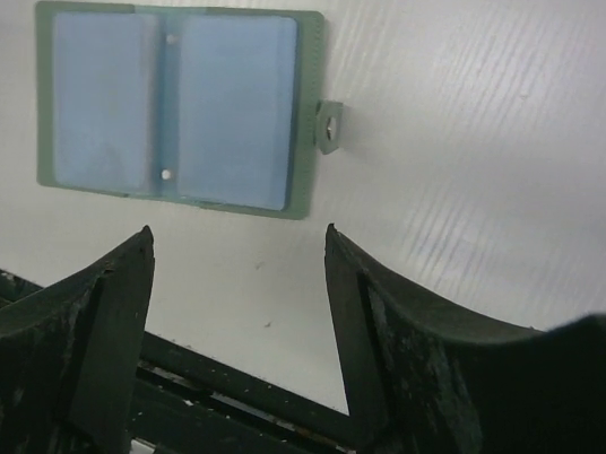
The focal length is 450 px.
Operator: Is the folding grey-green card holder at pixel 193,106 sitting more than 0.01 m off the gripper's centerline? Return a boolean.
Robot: True
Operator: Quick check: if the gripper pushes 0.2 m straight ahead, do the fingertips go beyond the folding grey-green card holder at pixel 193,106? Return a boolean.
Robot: True
